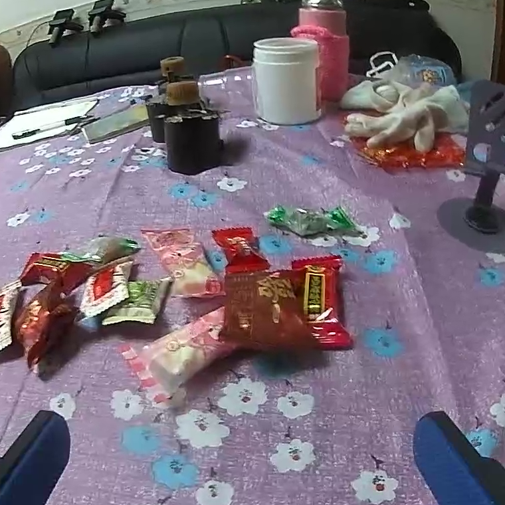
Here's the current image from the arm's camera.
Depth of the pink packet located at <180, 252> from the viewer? It's about 11.0 in away.
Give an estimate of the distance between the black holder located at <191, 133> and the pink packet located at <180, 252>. That's roughly 6.3 in.
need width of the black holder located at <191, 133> My estimate is 2.2 in.
